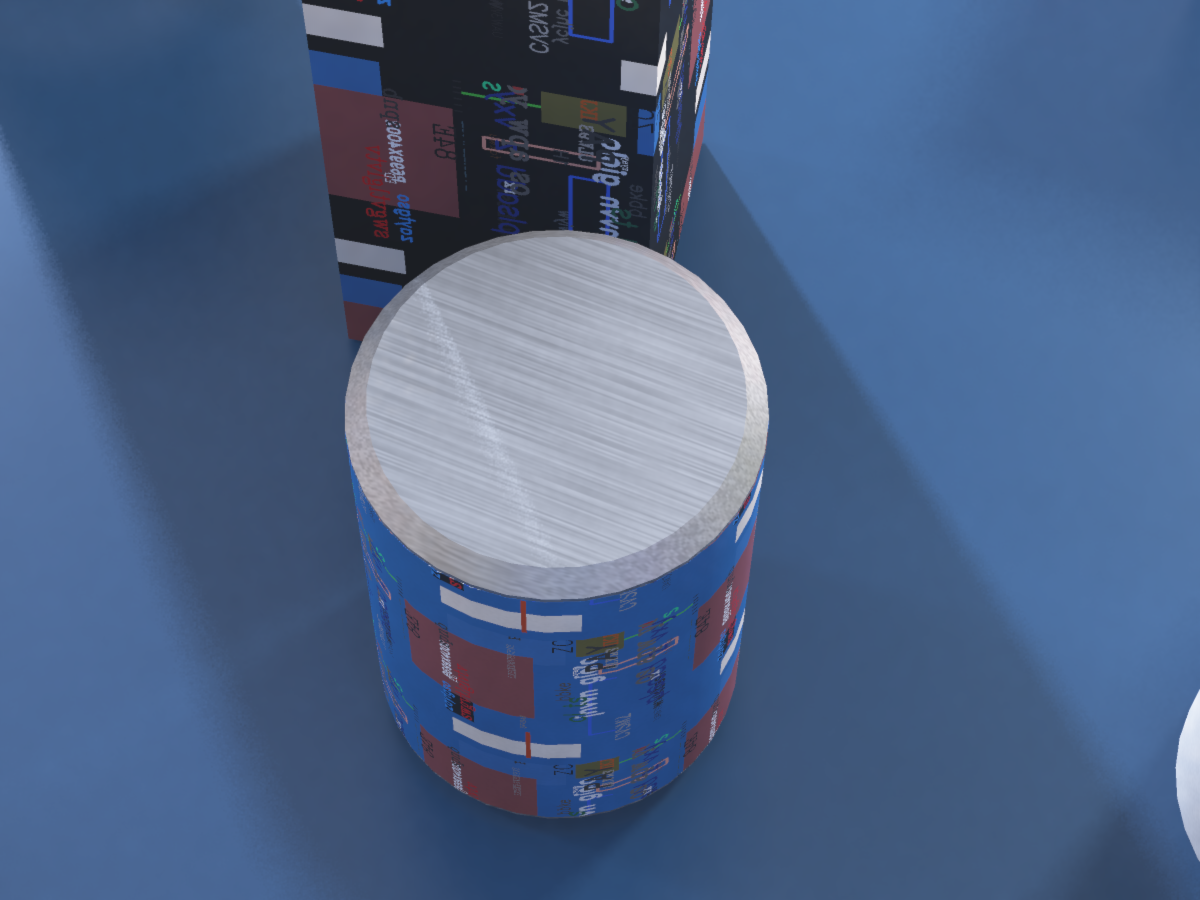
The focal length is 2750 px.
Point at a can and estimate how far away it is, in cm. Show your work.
Pixel: (557, 516)
Opposite edges: (355, 498), (752, 548)
Size in pixels = sqrt((752 - 355)^2 + (548 - 498)^2) = 400 px
True size ≈ 7.3 cm
Distance = focal length * true size / size in pixels = 2750 * 7.3 / 400 = 50.2 cm
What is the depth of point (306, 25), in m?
0.509
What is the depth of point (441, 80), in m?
0.515
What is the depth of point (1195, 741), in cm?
54.3
